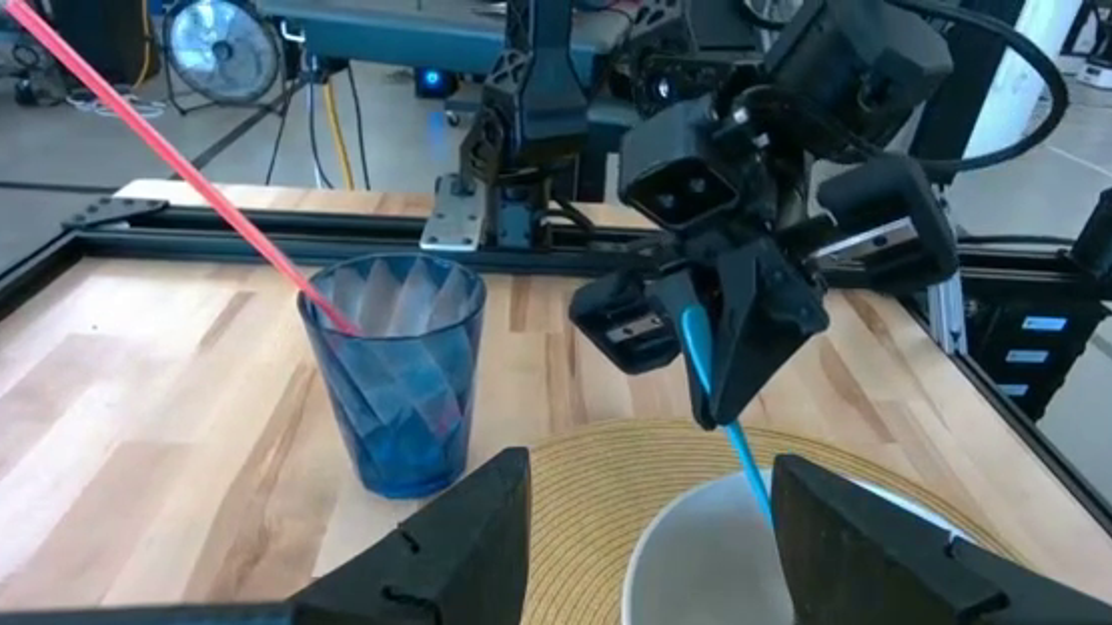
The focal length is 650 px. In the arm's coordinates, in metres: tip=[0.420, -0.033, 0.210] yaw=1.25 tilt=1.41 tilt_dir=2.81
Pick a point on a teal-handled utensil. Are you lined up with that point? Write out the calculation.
Teal-handled utensil: pixel (748, 463)
Going straight down, the gripper lands: below the picture
Error right in the picture ≈ 0.068 m
Error up in the picture ≈ 0.156 m
Picture right, in the arm's axes = (cos(yaw), sin(yaw)) = (cos(1.25), sin(1.25)) = (0.315, 0.949)
Picture up, in the arm's axes = (-sin(yaw), cos(yaw)) = (-0.949, 0.315)
Move = error right * picture right + error up * picture up = 0.068 * (0.315, 0.949) + 0.156 * (-0.949, 0.315) = (-0.127, 0.114) m
Target = tip + move = (0.420, -0.033) + (-0.127, 0.114) = (0.293, 0.081) m
Length of the move = sqrt((-0.127)^2 + 0.114^2) = 0.171 m
Lined up (within 0.02 m)? 0.171 >= 0.02, so no
